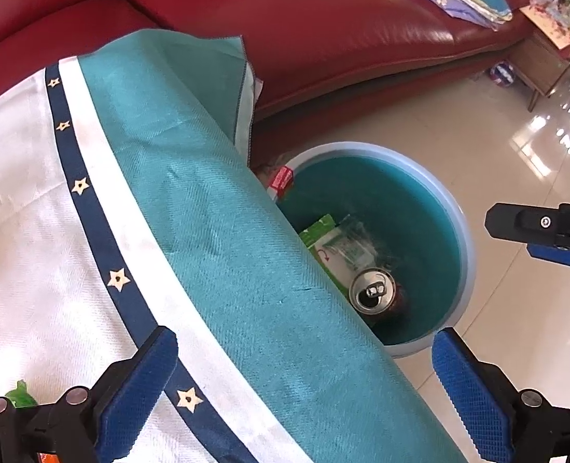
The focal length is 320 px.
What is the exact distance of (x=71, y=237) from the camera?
0.656 feet

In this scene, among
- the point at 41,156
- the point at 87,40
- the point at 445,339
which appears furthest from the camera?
the point at 87,40

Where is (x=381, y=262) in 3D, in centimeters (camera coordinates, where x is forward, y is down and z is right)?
(43.0, 4.2, 13.5)

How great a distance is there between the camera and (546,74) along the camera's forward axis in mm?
1136

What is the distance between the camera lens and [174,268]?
20.1 centimetres

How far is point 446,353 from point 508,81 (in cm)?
196.8

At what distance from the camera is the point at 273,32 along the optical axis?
479mm

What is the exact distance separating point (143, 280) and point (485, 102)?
1.64 metres

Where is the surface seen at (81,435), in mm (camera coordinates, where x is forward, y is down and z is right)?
(50, 45, -47)

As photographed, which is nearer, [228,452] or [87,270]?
[228,452]

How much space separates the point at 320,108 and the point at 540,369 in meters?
0.99

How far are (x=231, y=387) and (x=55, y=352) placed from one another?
0.12m

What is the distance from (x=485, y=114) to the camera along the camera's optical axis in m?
1.19

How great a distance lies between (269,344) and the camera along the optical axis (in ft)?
0.62

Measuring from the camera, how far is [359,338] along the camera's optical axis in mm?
197

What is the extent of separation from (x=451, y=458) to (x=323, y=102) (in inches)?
24.50

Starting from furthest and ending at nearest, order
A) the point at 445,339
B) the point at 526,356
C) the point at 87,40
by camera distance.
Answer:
the point at 526,356 → the point at 87,40 → the point at 445,339

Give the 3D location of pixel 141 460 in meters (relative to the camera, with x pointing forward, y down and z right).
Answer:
(0.143, 0.138, -0.090)

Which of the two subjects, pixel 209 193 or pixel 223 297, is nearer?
pixel 223 297

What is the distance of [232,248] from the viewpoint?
0.21 m

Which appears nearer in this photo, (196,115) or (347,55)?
(196,115)

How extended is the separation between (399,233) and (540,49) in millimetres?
1670

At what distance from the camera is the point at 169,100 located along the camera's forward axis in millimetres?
265
